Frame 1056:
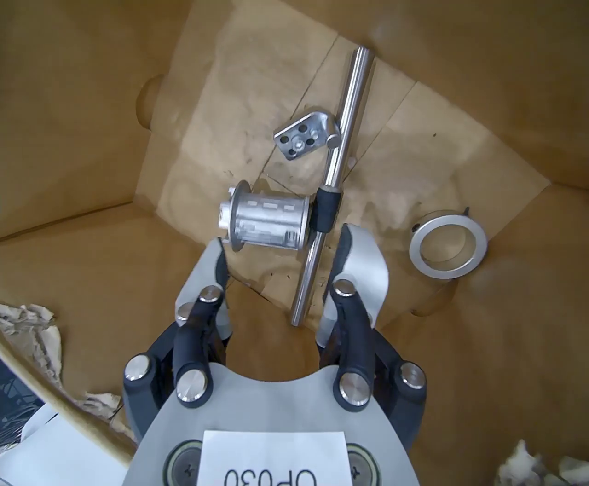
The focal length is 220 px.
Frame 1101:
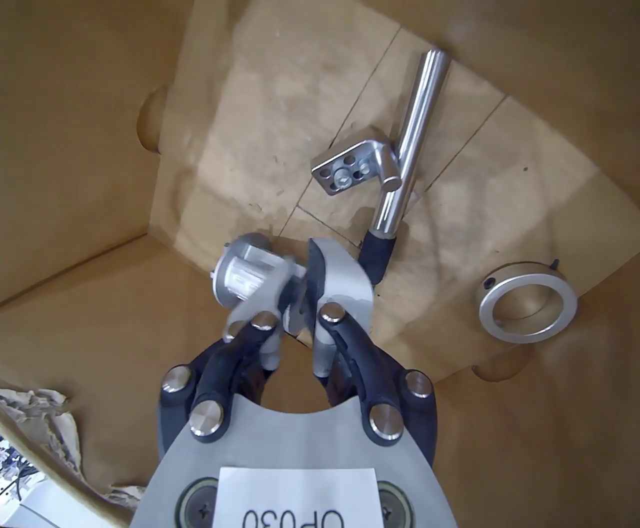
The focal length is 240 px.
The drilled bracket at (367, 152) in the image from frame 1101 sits 12.2 cm from the camera.
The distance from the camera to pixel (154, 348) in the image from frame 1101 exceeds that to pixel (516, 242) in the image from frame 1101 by 3.5 cm.
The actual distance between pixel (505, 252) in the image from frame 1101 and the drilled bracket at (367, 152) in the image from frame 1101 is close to 10.2 cm.
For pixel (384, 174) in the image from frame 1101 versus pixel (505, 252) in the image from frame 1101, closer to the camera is pixel (384, 174) in the image from frame 1101.
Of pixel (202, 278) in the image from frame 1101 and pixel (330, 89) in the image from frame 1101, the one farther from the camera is pixel (202, 278) in the image from frame 1101.
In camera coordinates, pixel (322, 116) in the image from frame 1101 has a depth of 13.8 cm.
